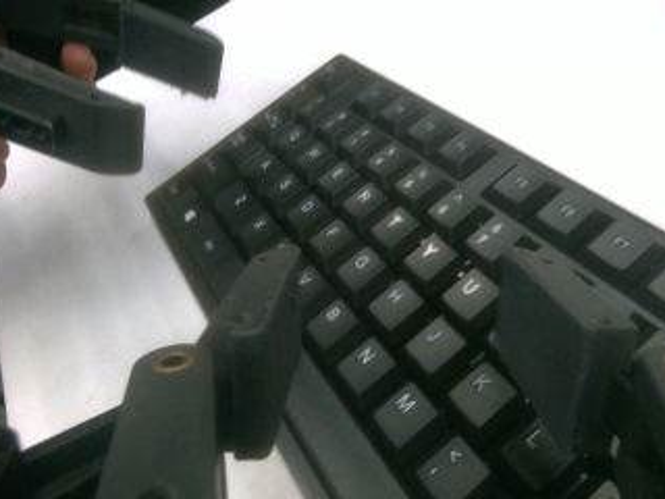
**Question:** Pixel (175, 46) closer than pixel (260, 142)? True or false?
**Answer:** True.

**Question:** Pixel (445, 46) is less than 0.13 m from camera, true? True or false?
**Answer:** False.

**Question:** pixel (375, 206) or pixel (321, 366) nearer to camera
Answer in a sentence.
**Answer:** Out of pixel (375, 206) and pixel (321, 366), closest to the camera is pixel (321, 366).

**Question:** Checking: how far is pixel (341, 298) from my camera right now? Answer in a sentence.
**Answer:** Relative to the camera, pixel (341, 298) sits at a depth of 0.158 m.

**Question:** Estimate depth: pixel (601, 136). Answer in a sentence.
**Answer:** In this image, the depth of pixel (601, 136) is roughly 0.179 m.

